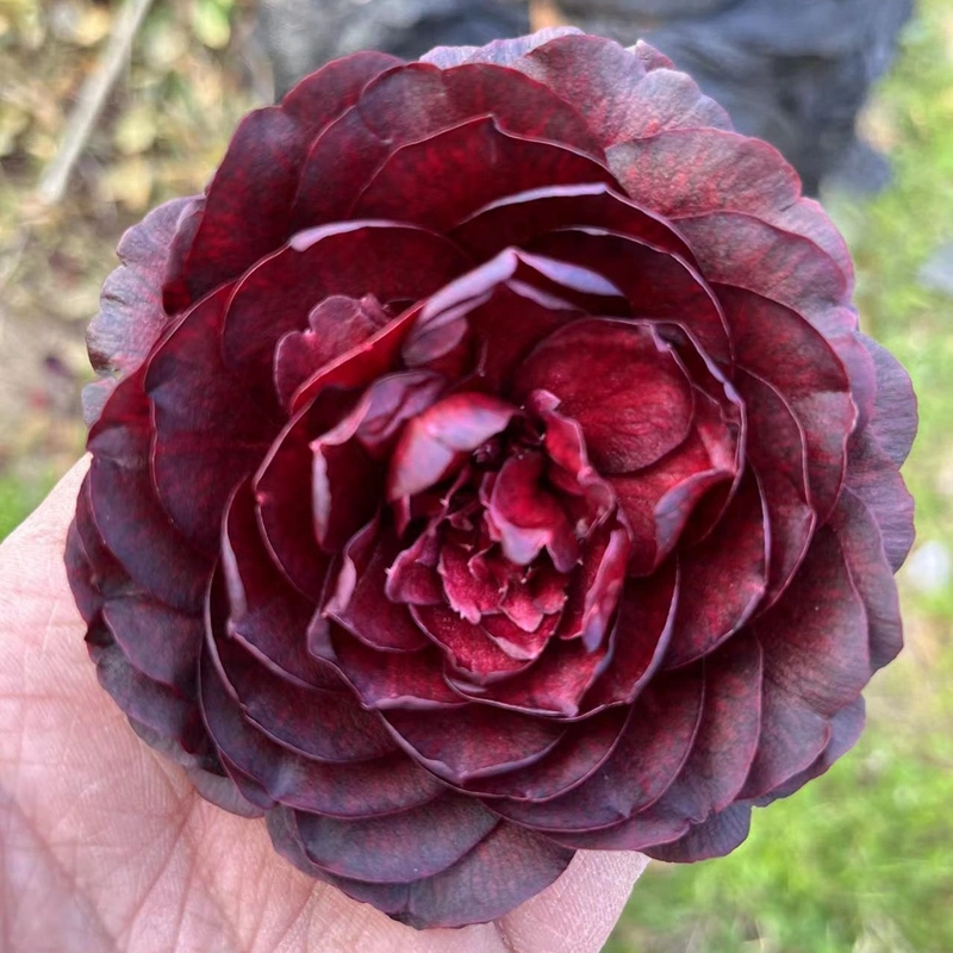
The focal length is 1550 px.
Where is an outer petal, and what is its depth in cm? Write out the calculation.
Position in the image: (423, 120)
Edges: (304, 168), (547, 89)
Size in the image = √((547 − 304)² + (168 − 89)²) = 256 px
Physical size ≈ 2.8 cm
Depth = focal length × physical size ÷ size in the image = 1550 × 2.8 ÷ 256 = 17.0 cm
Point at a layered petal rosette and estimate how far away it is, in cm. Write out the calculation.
Position in the image: (489, 473)
Edges: (453, 923), (531, 37)
Size in the image = √((531 − 453)² + (923 − 37)²) = 889 px
Physical size ≈ 10.1 cm
Depth = focal length × physical size ÷ size in the image = 1550 × 10.1 ÷ 889 = 17.6 cm
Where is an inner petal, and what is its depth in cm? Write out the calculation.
Position in the image: (615, 390)
Edges: (548, 337), (680, 442)
Size in the image = √((680 − 548)² + (442 − 337)²) = 169 px
Physical size ≈ 1.9 cm
Depth = focal length × physical size ÷ size in the image = 1550 × 1.9 ÷ 169 = 17.4 cm
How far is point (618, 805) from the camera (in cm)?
17.6
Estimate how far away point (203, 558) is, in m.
0.179
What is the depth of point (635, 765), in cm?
17.8
